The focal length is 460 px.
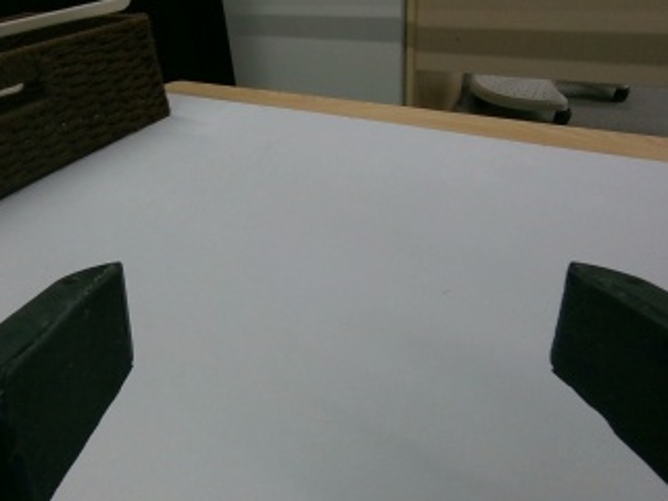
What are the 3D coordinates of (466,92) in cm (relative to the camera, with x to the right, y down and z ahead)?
(57.3, -68.6, 201.7)

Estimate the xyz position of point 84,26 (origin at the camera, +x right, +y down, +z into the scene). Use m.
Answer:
(-0.320, -0.288, 0.555)

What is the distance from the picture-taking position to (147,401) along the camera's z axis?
235 mm

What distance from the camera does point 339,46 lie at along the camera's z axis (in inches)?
61.74

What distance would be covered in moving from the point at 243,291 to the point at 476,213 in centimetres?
18.2

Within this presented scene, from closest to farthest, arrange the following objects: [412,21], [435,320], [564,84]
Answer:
[435,320] → [412,21] → [564,84]

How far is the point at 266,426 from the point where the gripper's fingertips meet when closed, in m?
0.138

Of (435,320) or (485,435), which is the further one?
(435,320)

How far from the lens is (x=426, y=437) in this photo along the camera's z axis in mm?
211

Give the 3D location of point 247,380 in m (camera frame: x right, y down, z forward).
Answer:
(-0.047, 0.070, 0.242)

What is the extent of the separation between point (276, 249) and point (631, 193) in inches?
10.53

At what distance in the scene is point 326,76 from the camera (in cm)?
165.7

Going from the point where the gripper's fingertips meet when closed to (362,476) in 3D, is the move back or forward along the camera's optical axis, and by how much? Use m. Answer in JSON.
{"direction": "forward", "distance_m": 0.086}

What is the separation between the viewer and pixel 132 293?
30.4cm

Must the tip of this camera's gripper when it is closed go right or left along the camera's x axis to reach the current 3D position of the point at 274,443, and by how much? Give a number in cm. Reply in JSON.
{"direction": "left", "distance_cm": 2.8}

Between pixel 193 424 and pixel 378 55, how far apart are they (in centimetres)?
150.6

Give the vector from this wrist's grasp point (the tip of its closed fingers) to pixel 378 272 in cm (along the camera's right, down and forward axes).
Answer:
(2.9, 0.8, 19.0)

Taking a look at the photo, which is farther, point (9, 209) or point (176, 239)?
point (9, 209)

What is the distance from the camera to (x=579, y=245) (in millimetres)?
310

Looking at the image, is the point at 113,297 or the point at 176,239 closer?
the point at 113,297

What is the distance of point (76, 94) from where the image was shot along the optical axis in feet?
1.498

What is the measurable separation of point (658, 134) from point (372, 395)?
1888mm

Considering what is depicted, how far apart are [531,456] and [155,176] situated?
39.0 cm

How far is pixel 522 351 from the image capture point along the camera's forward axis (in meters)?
0.246

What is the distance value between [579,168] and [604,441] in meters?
0.249

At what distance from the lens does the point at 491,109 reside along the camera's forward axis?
192.0 cm

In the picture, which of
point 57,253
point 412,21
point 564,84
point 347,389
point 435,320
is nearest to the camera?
point 347,389
